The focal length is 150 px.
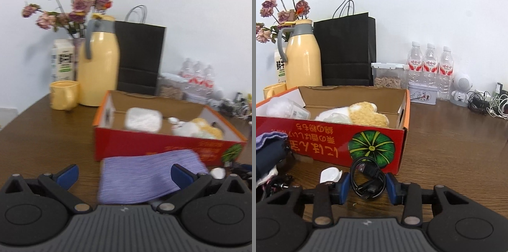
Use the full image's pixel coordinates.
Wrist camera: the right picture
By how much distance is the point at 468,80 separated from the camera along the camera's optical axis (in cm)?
51.4

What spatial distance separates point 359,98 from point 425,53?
358 millimetres

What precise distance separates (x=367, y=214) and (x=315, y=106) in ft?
1.223

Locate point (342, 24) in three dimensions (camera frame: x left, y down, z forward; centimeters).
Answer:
(13.9, -39.7, 47.4)

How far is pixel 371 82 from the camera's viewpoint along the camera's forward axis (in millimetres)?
560

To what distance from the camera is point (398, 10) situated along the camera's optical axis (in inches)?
19.74

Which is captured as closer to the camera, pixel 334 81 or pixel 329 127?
pixel 329 127

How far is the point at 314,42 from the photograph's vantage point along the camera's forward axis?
435mm

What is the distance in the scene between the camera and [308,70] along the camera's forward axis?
0.447 m

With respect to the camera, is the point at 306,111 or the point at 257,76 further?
the point at 257,76

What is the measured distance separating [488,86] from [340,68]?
64.2cm

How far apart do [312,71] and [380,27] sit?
0.341 meters

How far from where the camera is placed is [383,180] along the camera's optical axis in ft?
0.477

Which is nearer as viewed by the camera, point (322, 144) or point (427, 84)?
point (322, 144)

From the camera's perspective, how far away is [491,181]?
0.187m

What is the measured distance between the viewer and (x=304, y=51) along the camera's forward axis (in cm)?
41.5

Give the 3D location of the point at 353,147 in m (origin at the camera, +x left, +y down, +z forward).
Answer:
(0.036, 0.027, 0.188)
